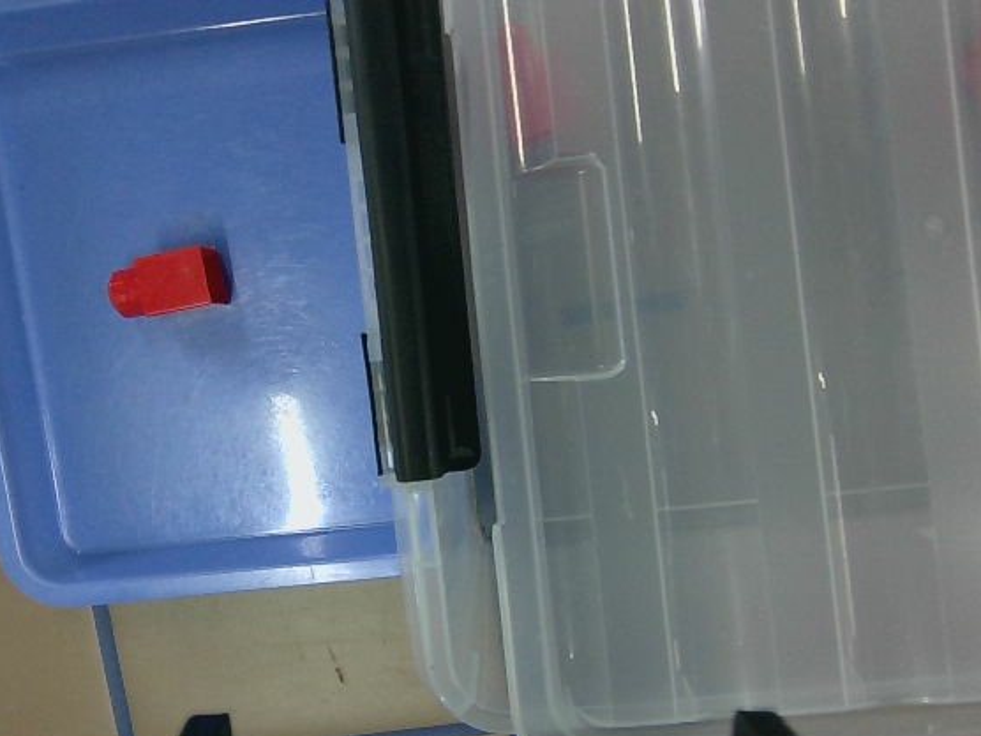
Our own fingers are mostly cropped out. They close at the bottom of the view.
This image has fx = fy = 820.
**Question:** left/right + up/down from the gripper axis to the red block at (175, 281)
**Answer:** Move 145mm left and 105mm up.

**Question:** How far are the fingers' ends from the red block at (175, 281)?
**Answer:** Estimated at 337mm.

